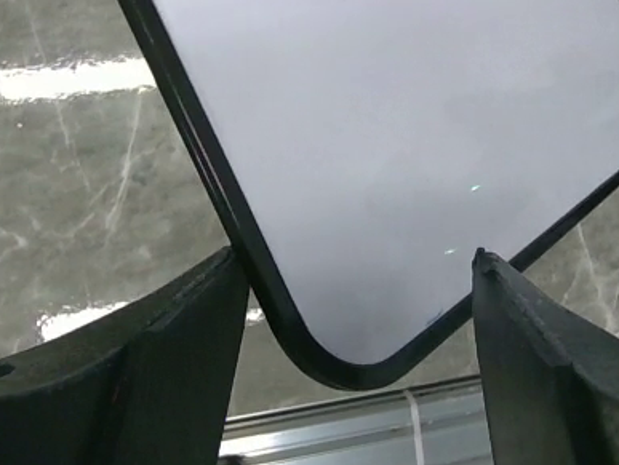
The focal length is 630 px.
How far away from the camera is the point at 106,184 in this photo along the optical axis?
0.358m

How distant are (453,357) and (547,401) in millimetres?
314

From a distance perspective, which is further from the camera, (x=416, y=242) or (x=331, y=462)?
(x=331, y=462)

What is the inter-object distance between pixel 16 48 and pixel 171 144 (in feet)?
0.309

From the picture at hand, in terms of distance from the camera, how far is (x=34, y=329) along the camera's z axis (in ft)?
1.198

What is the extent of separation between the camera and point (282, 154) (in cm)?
15.8

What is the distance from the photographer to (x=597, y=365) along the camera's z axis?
0.078m

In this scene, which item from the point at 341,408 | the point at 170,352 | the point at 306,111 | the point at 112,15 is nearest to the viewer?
the point at 170,352

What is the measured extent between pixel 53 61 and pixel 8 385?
12.41 inches

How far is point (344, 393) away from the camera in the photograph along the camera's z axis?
1.255 ft

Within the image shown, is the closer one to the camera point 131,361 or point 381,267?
point 131,361

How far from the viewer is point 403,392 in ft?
1.262

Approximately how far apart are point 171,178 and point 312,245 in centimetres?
21.9

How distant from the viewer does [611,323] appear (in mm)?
391

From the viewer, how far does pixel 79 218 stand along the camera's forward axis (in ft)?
1.179

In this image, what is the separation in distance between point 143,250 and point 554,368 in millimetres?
311

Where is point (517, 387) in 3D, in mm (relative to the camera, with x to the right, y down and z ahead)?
(34, 25, 101)

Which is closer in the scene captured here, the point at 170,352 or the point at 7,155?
the point at 170,352

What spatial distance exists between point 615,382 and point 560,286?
0.338 meters

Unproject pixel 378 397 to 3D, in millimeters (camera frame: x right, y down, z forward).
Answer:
(42, 99, 384)

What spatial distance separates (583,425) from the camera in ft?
0.219

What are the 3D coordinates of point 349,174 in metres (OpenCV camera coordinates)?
(0.011, -0.016, 0.169)

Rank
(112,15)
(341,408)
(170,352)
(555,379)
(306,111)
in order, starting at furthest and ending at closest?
(341,408) → (112,15) → (306,111) → (170,352) → (555,379)
